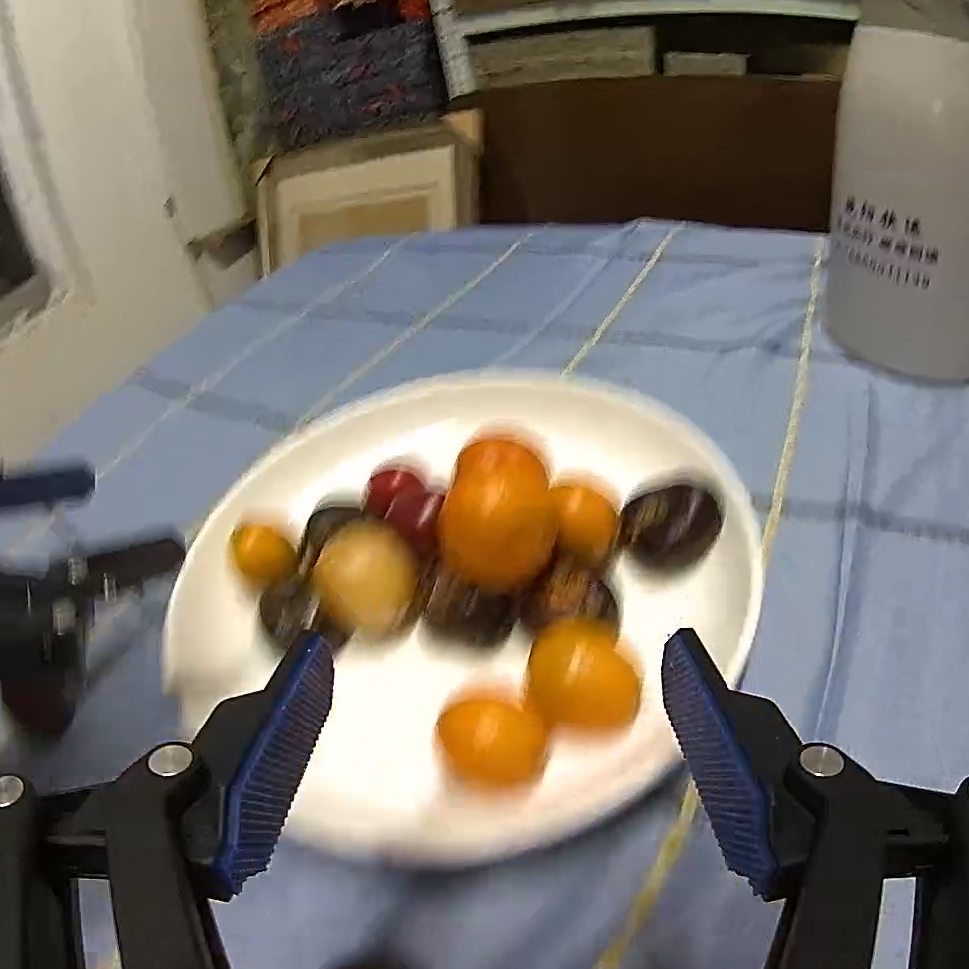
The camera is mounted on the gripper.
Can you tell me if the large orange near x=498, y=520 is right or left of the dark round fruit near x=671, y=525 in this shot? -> left
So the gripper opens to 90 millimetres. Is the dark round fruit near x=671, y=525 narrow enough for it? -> yes
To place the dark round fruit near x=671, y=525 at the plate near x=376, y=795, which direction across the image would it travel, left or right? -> left
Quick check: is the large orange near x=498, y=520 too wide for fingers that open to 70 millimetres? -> no
